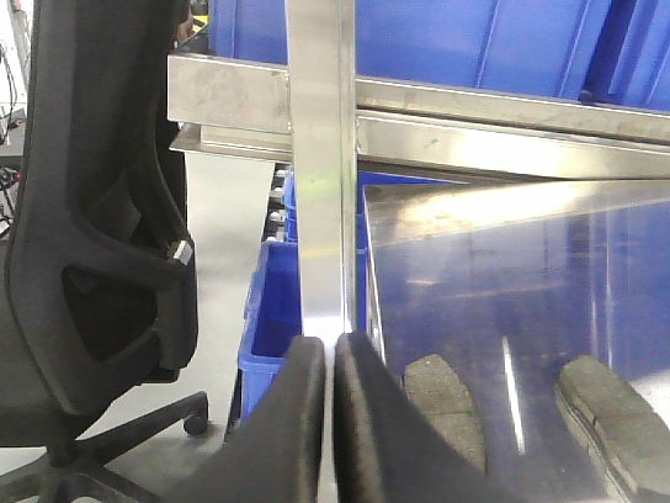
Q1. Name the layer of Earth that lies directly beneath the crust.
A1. The mantle

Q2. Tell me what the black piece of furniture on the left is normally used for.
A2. It is used for sitting on, usually at a desk.

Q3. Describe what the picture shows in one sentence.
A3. A black office chair stands on the left beside a metal frame and a shiny metal surface, with blue plastic bins above and below and gripper fingers at the bottom edge.

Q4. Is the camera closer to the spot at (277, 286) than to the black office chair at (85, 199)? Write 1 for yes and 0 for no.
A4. 0

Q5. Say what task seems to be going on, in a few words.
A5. Unclear; no object is visibly being handled

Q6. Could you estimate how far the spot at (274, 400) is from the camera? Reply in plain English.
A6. The spot at (274, 400) sits about 92 millimetres away.

